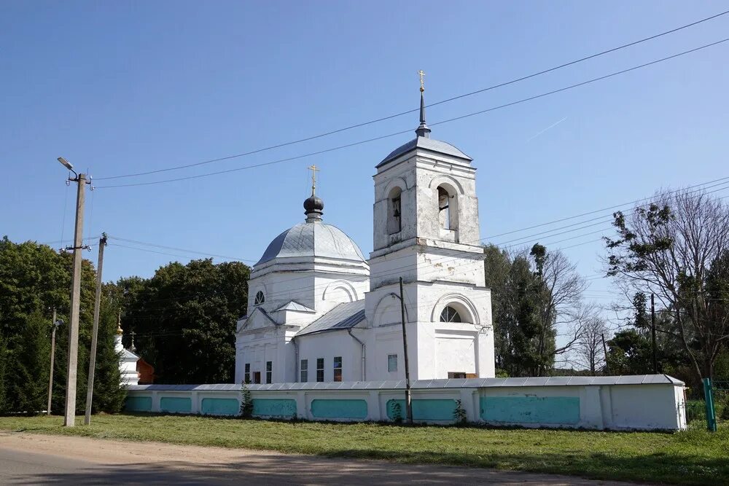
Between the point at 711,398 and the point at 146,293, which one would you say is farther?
the point at 146,293

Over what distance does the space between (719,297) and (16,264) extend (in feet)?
129

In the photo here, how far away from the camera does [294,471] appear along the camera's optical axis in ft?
35.9

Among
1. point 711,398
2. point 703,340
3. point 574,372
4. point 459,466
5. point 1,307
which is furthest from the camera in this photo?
point 574,372

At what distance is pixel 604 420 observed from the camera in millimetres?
16938

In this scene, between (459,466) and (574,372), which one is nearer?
(459,466)

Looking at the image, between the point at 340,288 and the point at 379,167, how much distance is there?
10686 mm

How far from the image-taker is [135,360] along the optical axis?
126 feet

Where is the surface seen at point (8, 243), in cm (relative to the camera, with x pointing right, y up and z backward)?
(-2328, 0, -4291)

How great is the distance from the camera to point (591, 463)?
36.6 feet

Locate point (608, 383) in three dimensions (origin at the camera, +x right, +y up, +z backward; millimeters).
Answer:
(6311, -3642, -16984)

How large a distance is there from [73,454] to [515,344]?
3576cm

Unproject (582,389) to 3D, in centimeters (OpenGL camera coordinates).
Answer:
(580, -389, -1744)

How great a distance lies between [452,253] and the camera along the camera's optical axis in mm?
27141

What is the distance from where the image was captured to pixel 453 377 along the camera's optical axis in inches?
1043

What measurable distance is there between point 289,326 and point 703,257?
21.0 metres

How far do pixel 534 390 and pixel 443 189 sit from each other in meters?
12.2

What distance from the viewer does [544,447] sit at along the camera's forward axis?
1386 cm

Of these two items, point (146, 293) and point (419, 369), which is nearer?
point (419, 369)

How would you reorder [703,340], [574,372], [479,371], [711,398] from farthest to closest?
[574,372] → [703,340] → [479,371] → [711,398]

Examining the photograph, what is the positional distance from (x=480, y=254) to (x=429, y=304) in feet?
12.0

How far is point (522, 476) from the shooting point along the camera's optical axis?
10.3 meters

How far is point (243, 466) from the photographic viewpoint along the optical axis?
37.7 feet
